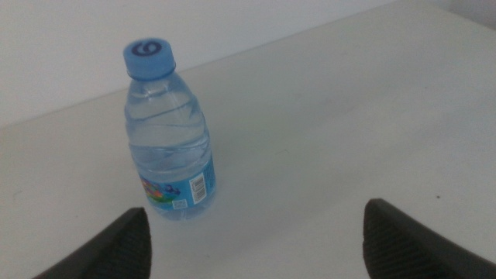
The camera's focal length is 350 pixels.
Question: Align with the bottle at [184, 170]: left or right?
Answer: For the bottle at [184, 170], it's left.

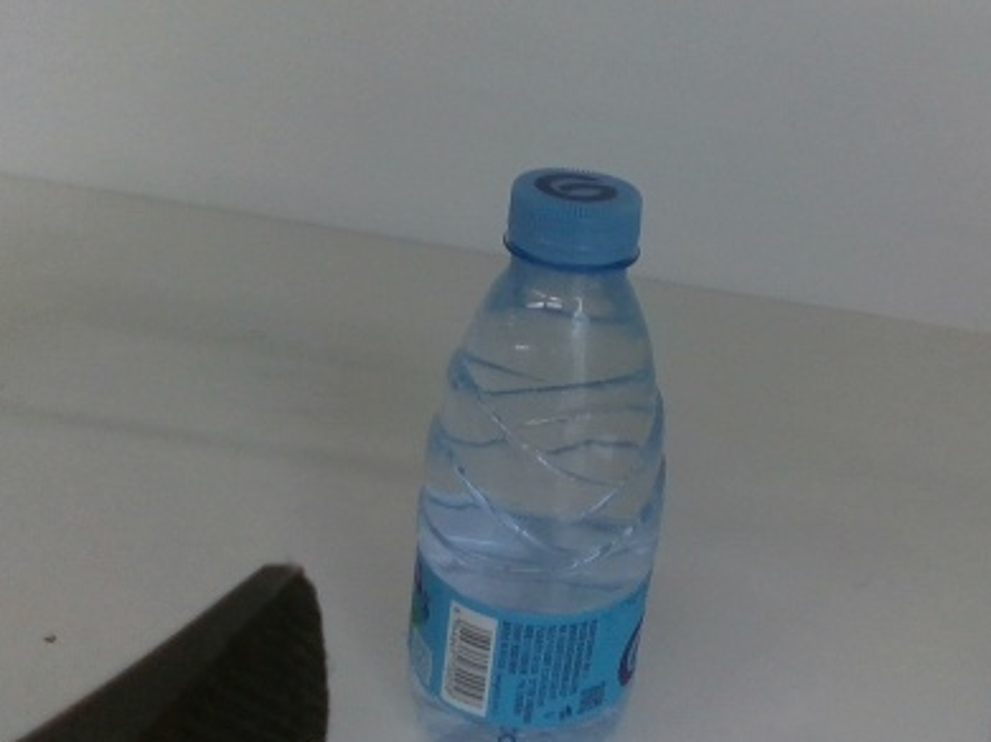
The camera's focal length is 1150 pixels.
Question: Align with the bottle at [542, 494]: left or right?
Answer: For the bottle at [542, 494], it's left.

